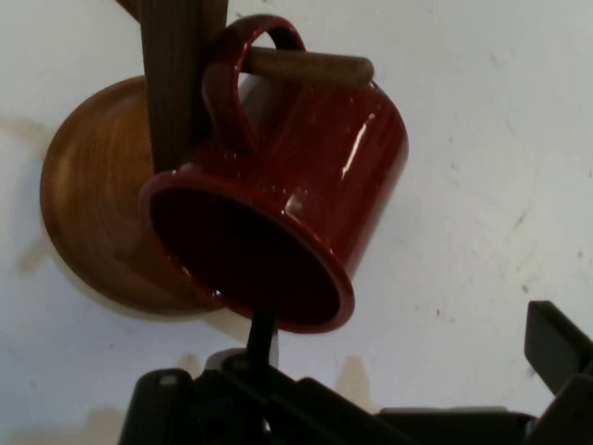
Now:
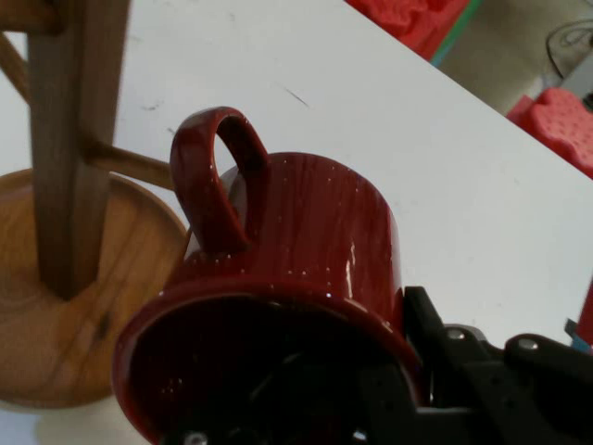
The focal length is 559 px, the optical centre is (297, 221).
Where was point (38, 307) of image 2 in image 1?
hidden
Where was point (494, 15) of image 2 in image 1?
out of view
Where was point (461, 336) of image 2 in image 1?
on the gripper
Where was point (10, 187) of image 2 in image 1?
[106, 104]
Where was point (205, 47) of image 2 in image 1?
out of view
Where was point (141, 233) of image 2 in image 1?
hidden
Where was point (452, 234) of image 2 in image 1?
[556, 83]
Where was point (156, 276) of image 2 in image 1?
hidden
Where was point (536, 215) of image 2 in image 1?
out of view
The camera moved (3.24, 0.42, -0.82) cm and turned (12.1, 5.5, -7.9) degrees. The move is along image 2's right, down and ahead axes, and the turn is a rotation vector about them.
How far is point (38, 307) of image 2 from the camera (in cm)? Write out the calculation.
Same point in image 1: hidden, so can't triangulate
Depth ≈ 30.5 cm
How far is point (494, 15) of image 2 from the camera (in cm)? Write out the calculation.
Same point in image 1: out of view, so can't triangulate
Depth ≈ 198.6 cm
